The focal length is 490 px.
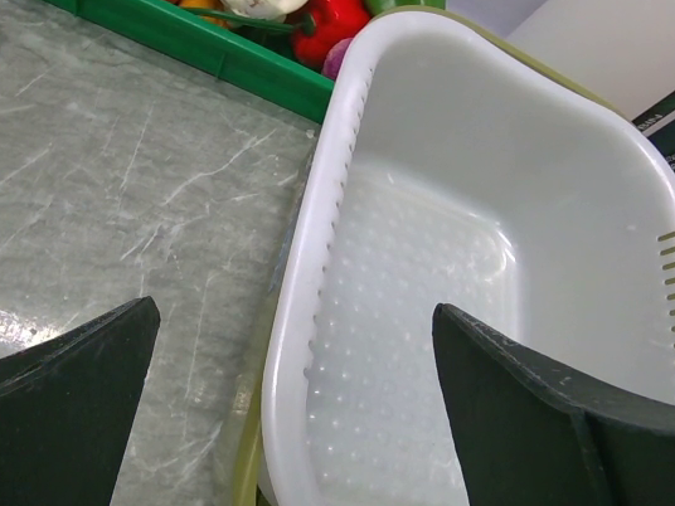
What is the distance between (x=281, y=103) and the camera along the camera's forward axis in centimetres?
46.2

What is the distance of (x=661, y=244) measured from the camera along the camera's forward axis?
0.37m

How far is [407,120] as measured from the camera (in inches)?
15.23

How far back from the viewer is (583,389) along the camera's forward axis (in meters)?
0.09

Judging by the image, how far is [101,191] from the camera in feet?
1.21

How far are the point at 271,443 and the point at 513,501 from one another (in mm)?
112

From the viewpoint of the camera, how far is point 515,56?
1.172 ft

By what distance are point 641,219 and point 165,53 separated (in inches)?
16.35

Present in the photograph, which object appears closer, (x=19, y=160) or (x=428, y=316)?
(x=19, y=160)

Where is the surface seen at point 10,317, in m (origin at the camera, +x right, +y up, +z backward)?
(-0.218, -0.043, -0.315)

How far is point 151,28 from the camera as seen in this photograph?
1.304 ft

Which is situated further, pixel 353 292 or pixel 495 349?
pixel 353 292

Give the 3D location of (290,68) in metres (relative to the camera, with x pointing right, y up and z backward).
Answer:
(-0.040, 0.156, -0.414)

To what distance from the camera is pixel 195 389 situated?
35.0 cm

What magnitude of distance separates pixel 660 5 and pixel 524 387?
1.470ft

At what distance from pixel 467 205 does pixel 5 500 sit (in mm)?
436
